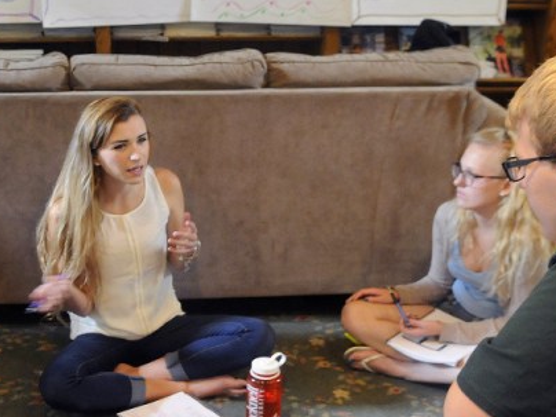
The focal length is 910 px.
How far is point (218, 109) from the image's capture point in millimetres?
2827

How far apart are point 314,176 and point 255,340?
0.61 metres

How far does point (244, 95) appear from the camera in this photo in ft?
9.30

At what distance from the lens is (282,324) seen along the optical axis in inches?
120

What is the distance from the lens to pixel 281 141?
2.89 m

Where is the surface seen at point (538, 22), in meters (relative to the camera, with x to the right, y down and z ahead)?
(1.21, -0.87, 4.36)

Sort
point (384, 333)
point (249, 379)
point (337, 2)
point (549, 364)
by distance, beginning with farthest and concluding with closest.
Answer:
point (337, 2) > point (384, 333) > point (249, 379) > point (549, 364)

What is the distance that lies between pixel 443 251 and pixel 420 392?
431 mm

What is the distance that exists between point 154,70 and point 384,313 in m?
1.03

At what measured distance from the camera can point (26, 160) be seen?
2765 millimetres

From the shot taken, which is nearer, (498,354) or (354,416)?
(498,354)

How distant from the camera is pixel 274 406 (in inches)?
91.6

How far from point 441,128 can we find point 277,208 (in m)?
0.58

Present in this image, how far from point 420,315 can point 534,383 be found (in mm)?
1693

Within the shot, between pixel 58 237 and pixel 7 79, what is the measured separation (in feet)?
2.00

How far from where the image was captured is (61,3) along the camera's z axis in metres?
3.75

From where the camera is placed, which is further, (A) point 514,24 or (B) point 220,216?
(A) point 514,24

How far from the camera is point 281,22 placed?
12.9 ft

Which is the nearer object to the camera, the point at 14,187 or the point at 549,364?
the point at 549,364

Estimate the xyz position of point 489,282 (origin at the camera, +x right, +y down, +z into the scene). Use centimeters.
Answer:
(59, 21, 264)

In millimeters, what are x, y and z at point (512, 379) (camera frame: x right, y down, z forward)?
(279, 204, 1128)

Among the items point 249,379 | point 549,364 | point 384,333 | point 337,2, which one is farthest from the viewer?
point 337,2

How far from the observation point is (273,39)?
407 cm
